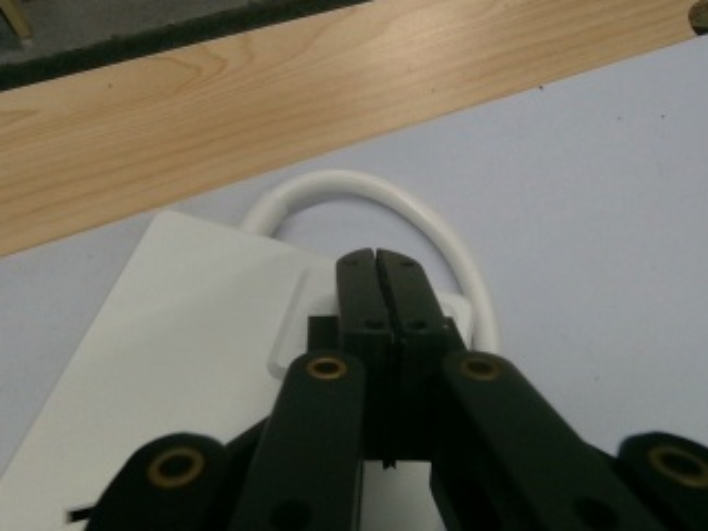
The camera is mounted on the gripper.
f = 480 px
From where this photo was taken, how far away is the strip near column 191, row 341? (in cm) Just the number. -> 10.8
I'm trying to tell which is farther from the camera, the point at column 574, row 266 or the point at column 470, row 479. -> point at column 574, row 266
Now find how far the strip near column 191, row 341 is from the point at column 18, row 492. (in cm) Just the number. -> 4.4
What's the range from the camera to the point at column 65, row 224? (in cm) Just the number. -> 17.0
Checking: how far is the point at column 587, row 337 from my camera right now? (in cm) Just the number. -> 14.6
